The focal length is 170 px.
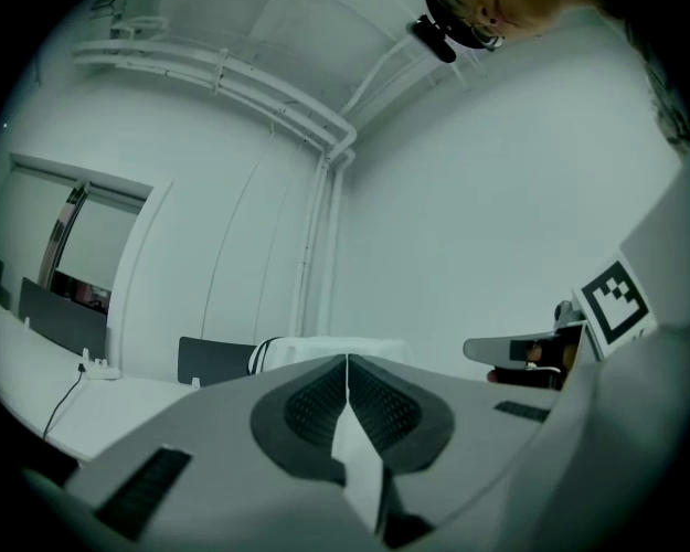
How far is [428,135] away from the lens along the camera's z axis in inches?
41.71

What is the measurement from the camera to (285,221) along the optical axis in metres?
1.176

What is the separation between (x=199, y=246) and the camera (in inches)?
31.20

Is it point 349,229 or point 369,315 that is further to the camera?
point 349,229

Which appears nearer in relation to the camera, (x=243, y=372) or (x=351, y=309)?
(x=243, y=372)

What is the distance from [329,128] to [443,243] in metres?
1.633

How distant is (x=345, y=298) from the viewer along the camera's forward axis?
137.1cm

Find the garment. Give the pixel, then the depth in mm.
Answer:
(327, 348), 235 mm

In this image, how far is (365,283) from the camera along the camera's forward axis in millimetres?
1271

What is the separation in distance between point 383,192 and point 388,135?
861 mm

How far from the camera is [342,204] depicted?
159.3 centimetres

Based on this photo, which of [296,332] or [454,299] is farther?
[296,332]

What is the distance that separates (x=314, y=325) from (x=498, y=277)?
1139 mm

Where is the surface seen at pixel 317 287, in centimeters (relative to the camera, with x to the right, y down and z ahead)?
(-20.8, 8.8, 124.5)

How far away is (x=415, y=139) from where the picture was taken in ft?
3.820

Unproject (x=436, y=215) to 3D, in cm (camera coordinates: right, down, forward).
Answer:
(56.9, -37.5, 92.3)

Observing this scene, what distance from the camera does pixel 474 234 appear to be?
727mm

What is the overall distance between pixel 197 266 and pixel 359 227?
1274mm
